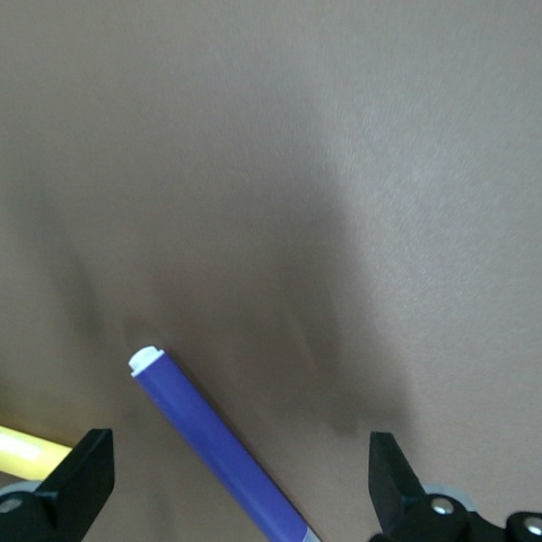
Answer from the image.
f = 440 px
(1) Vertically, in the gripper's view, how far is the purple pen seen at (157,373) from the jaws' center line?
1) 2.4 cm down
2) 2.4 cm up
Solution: 2
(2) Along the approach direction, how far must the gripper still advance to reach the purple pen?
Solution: 0.8 cm
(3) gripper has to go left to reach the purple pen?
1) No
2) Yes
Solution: 2
